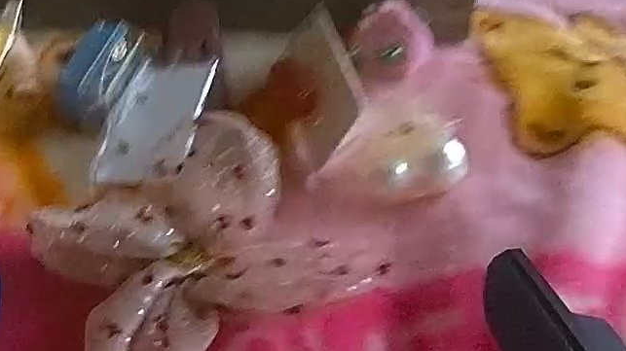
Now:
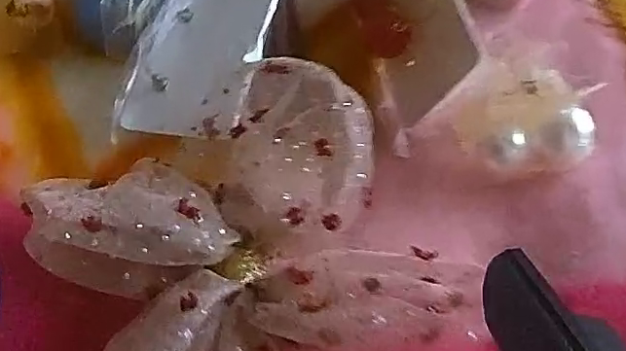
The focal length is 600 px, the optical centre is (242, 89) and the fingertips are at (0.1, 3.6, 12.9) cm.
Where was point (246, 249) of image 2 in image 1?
[191, 250]
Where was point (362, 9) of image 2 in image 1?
[278, 85]
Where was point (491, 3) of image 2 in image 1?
[385, 73]
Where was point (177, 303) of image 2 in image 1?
[140, 280]
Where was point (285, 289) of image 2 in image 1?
[216, 268]
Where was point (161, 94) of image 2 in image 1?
[125, 155]
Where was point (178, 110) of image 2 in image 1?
[138, 164]
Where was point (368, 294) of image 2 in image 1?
[277, 268]
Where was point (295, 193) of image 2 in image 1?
[222, 206]
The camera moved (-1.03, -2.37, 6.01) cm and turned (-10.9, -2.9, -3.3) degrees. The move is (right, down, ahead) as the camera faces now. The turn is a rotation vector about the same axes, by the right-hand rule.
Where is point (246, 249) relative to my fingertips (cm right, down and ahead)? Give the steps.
Same point in image 1: (191, 250)
Lens distortion: small
Corrected for the turn = (191, 250) rotated by (10.9, 2.9, 3.3) degrees = (217, 130)
Disparity in y = 130 - 249 = -119 px
Pixels from centre = 130 - 89 = 41 px
Depth = (focal length * move down - pixels from centre * move ahead) / disparity = (600 * (-2.37) - 41 * 6.01) / (-119) = (-1422 - 246.41) / (-119) = -1668.41 / (-119) = 14.0 cm
Right of the camera = (x - centre x) * depth / focal length = (246 - 242) * 14.0 / 600 = 0.1 cm
Down from the camera = (y - centre y) * depth / focal length = (249 - 89) * 14.0 / 600 = 3.7 cm
From the fingertips = (right, down, depth) - fingertips = (0.1, 3.7, 14.0) - (0.1, 3.6, 12.9) = (0.0, 0.1, 1.1) cm
Between the fingers? maybe
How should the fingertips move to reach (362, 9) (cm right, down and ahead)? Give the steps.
Same point in image 1: (278, 85)
Lens distortion: small
Corrected for the turn = (278, 85) rotated by (10.9, 2.9, 3.3) degrees = (313, -28)
Disparity in x = 313 - 362 = -49 px
Pixels from centre = 313 - 242 = 71 px
Depth = (focal length * move right - pixels from centre * move ahead) / disparity = (600 * (-1.03) - 71 * 6.01) / (-49) = (-618 - 426.71) / (-49) = -1044.71 / (-49) = 21.3 cm
Right of the camera = (x - centre x) * depth / focal length = (362 - 242) * 21.3 / 600 = 4.3 cm
Down from the camera = (y - centre y) * depth / focal length = (9 - 89) * 21.3 / 600 = -2.8 cm
From the fingertips = (right, down, depth) - fingertips = (4.3, -2.8, 21.3) - (0.1, 3.6, 12.9) = (4.2, -6.4, 8.4) cm
Between the fingers? no
